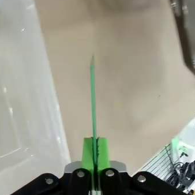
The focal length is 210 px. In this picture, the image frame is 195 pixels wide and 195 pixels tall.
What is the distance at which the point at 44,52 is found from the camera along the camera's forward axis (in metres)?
0.264

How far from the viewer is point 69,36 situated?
0.393 metres

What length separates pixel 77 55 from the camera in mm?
411

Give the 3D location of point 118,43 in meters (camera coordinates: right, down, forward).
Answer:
(0.048, -0.125, 0.473)

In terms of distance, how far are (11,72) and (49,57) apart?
7.6cm

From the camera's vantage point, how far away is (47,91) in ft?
0.913

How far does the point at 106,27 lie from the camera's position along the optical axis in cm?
44.7

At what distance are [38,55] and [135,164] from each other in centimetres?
44.4

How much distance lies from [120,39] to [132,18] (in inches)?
2.86

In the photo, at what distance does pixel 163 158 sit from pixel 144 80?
0.543 m

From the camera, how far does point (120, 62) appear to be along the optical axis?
48.6 centimetres

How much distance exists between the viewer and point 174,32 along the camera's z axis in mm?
612

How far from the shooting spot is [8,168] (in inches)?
13.84

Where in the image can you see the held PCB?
[93,101]

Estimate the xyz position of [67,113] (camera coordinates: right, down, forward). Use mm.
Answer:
(-60, 32, 416)

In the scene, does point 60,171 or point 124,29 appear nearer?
point 60,171

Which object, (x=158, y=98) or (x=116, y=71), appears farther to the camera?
(x=158, y=98)

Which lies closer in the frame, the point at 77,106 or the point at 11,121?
the point at 11,121
